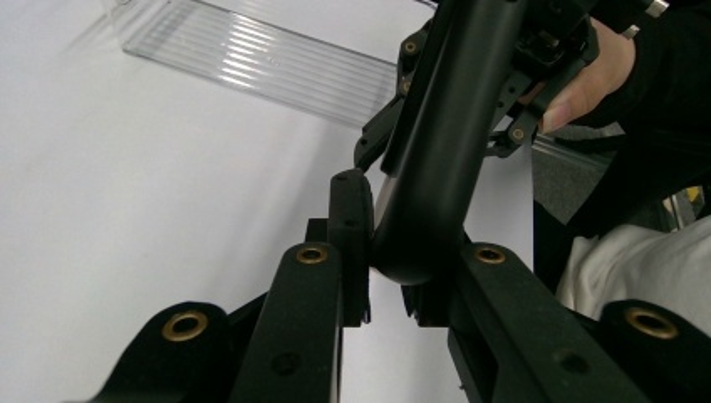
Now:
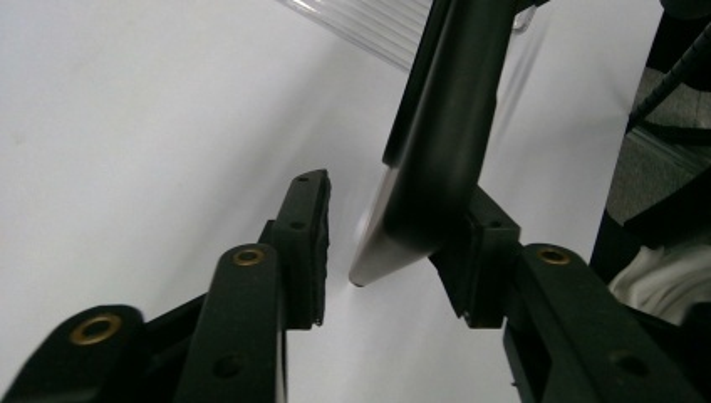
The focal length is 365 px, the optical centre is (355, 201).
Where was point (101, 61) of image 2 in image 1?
[54, 159]
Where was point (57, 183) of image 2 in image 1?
[18, 279]
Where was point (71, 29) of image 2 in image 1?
[21, 136]
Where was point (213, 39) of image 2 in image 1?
[160, 124]
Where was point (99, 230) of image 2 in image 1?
[67, 316]
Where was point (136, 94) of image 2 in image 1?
[92, 183]
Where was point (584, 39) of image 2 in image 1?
hidden
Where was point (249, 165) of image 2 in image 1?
[210, 227]
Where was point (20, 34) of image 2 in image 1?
out of view
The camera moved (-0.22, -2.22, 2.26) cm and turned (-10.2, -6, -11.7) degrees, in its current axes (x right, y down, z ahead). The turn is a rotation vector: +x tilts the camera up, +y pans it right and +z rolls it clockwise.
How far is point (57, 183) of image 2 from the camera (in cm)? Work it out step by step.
Match in image 1: (18, 279)
Lens distortion: small
With the camera's turn undone = (18, 279) rotated by (10.2, 6, 11.7) degrees = (83, 150)
Disparity in y = 150 − 183 = -33 px
Pixels from centre = 150 − 201 = -51 px
Depth = (focal length × move down − pixels from centre × move ahead) / disparity = (365 × (-2.22) − (-51) × 2.26) / (-33) = (-810.3 − (-115.26)) / (-33) = -695.04 / (-33) = 21.1 cm
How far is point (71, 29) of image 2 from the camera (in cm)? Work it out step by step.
Match in image 1: (21, 136)
Lens distortion: small
With the camera's turn undone = (21, 136) rotated by (10.2, 6, 11.7) degrees = (93, 12)
Disparity in x = 93 − 71 = 22 px
Pixels from centre = 93 − 355 = -262 px
Depth = (focal length × move right − pixels from centre × move ahead) / disparity = (365 × (-0.22) − (-262) × 2.26) / 22 = (-80.3 − (-592.12)) / 22 = 511.82 / 22 = 23.3 cm
